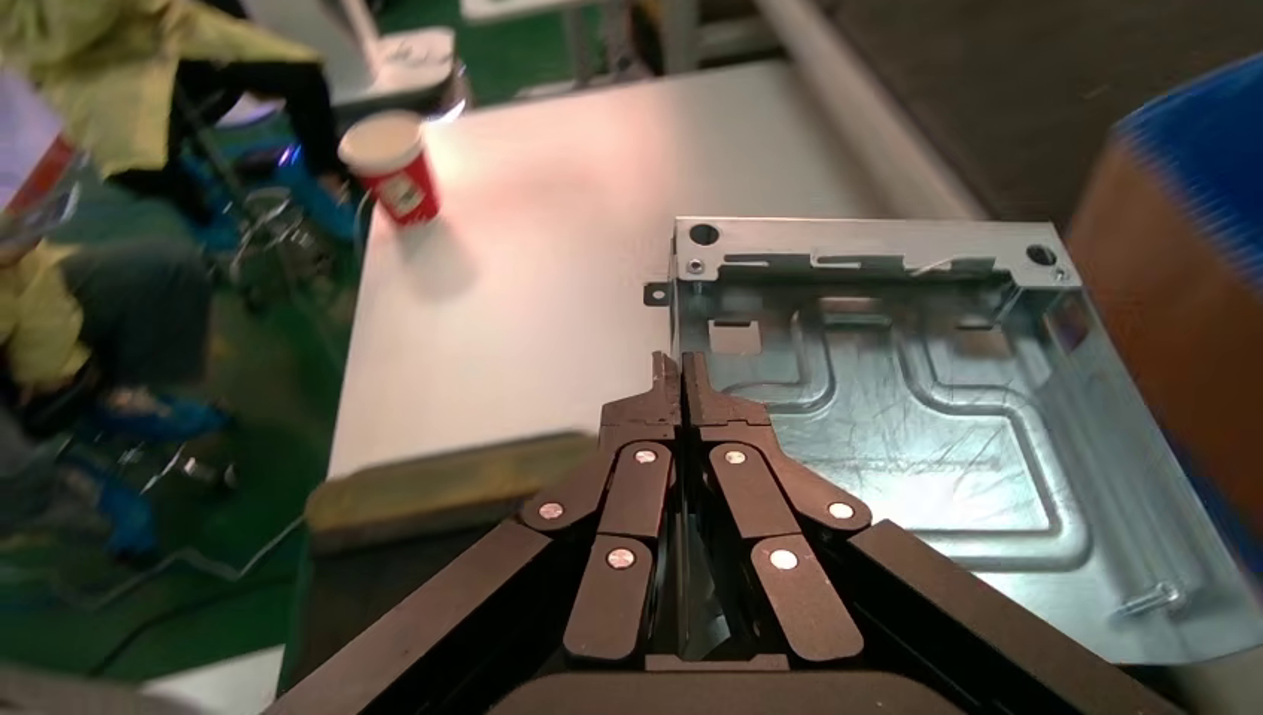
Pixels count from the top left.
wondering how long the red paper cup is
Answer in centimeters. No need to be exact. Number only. 12
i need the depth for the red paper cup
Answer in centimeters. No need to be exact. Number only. 71
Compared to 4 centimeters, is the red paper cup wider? Yes.
